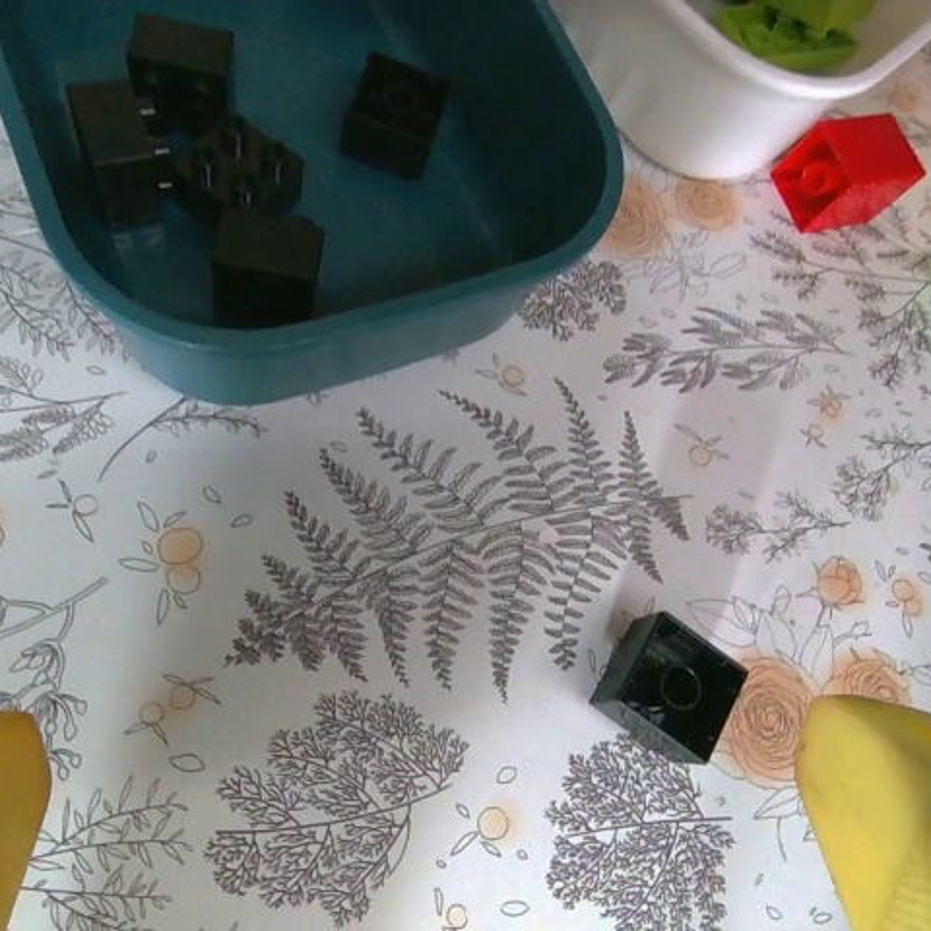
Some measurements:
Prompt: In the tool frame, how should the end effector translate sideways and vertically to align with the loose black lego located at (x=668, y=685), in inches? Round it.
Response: 3 in to the right / 3 in down

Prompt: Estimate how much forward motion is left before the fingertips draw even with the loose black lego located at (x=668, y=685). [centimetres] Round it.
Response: 10 cm

